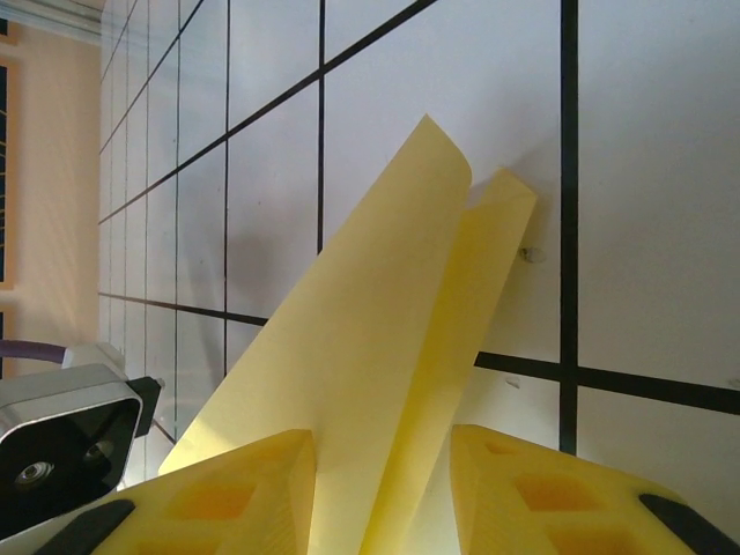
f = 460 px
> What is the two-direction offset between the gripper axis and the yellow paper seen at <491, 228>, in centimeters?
right: 2.7 / up: 3.5
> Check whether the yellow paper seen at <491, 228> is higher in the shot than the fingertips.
yes
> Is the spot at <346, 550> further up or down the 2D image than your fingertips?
down
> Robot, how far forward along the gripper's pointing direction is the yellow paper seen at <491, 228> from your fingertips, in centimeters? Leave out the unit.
3.6
